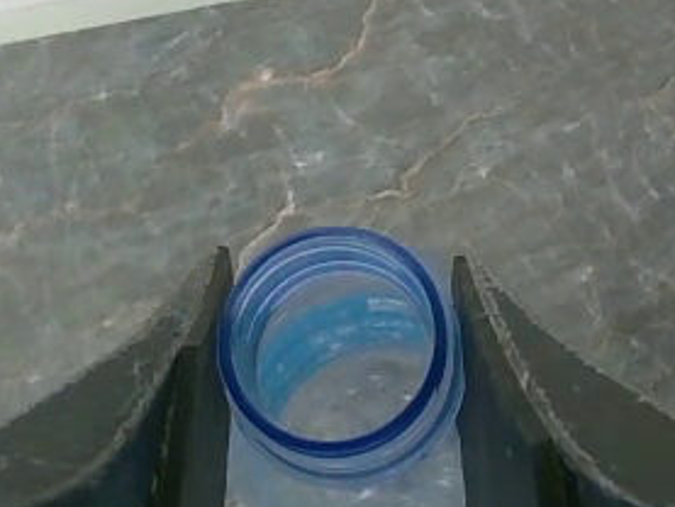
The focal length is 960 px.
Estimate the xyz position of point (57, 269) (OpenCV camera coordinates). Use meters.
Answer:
(-0.114, 0.006, 0.393)

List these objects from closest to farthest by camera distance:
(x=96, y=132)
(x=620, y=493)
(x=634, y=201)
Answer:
(x=620, y=493)
(x=634, y=201)
(x=96, y=132)

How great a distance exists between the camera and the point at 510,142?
0.401m

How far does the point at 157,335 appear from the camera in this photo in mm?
114

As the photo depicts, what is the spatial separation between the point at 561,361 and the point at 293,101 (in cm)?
32.3

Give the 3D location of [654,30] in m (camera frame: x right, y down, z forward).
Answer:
(0.143, -0.100, 0.417)

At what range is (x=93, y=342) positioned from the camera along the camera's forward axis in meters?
0.382

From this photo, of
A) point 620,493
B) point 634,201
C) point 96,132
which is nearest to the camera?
point 620,493

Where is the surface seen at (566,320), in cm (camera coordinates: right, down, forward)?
(8.9, 2.6, 37.4)

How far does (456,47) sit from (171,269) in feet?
0.518

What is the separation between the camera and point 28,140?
415mm

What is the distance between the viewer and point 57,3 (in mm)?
439

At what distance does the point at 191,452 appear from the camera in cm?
10.0

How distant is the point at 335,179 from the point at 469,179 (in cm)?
5.6

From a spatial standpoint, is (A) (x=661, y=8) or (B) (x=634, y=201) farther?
(A) (x=661, y=8)

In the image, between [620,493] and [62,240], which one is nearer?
[620,493]

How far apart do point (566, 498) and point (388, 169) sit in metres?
0.334

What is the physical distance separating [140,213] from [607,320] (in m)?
0.194

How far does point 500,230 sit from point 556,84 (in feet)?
0.244

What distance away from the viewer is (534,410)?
90 millimetres

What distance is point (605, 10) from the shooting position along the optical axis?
0.422 meters

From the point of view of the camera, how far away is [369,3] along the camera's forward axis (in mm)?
430
